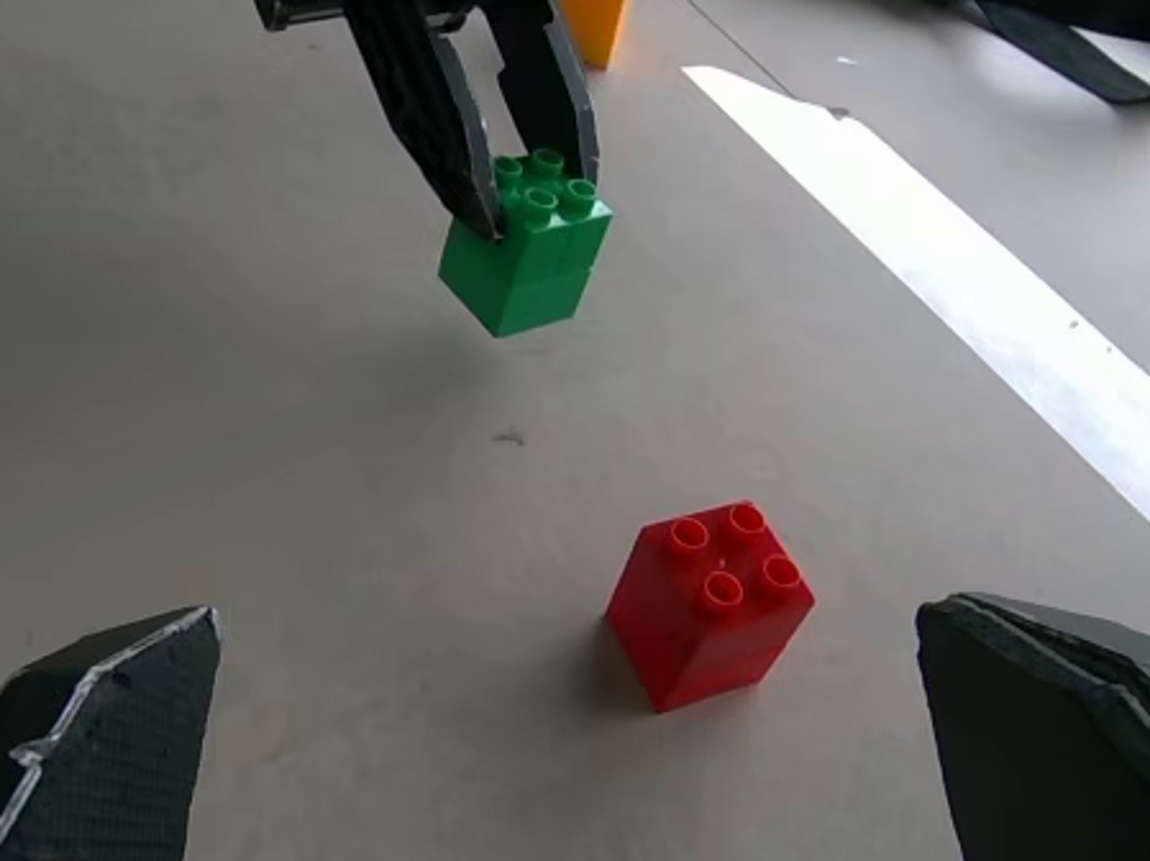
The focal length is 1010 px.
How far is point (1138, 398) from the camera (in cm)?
32.7
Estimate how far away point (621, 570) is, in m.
0.253
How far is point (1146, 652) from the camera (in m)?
0.075
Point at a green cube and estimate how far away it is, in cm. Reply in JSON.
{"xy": [521, 280], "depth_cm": 27.1}
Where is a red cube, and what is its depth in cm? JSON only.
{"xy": [710, 600], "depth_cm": 20.4}
